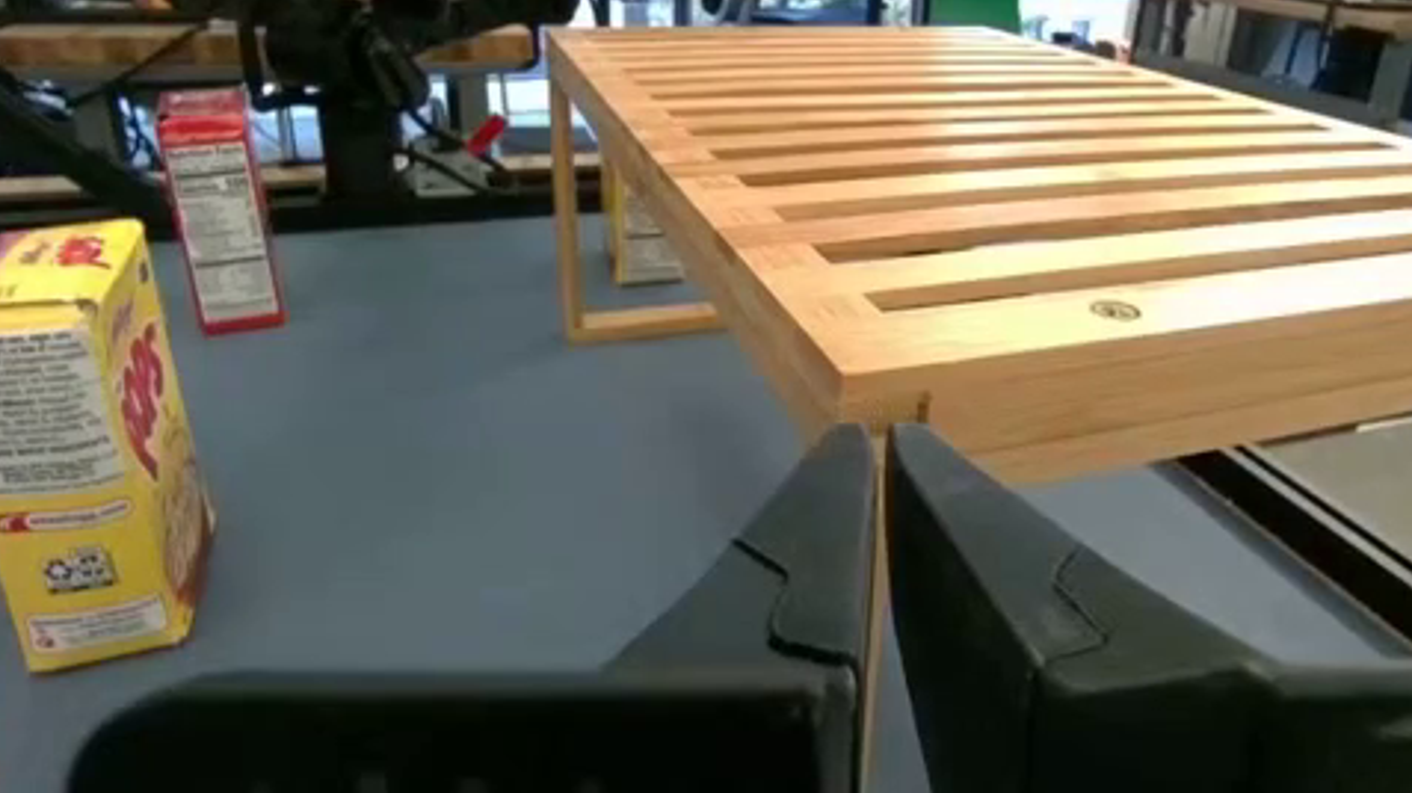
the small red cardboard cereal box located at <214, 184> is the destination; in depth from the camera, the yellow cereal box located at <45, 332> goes farther
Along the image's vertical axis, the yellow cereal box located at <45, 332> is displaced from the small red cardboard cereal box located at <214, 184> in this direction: down.
